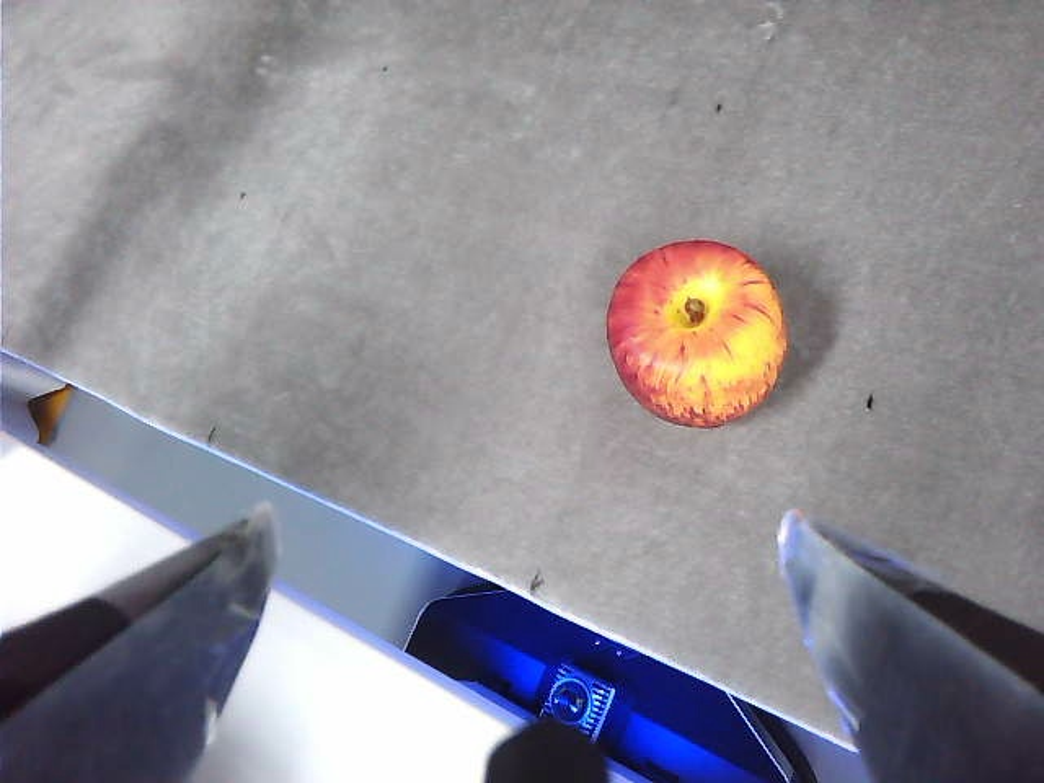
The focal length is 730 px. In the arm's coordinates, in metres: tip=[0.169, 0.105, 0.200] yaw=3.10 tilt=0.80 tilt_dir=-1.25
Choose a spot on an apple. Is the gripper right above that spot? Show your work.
Apple: at (698, 330)
Spot straight below the gripper: (690, 615)
Gap right in the image ≈ 0.020 m
Gap up in the image ≈ 0.097 m
Image right, in the arm's axes = (cos(yaw), sin(yaw)) = (cos(3.10), sin(3.10)) = (-0.999, 0.042)
Image up, in the arm's axes = (-sin(yaw), cos(yaw)) = (-0.042, -0.999)
Move = gap right * image right + gap up * image up = 0.020 * (-0.999, 0.042) + 0.097 * (-0.042, -0.999) = (-0.024, -0.096) m
Goal = tip + move = (0.169, 0.105) + (-0.024, -0.096) = (0.145, 0.009) m
Distance to move = sqrt((-0.024)^2 + (-0.096)^2) = 0.099 m
Lined up (within 0.02 m)? 0.099 >= 0.02, so no
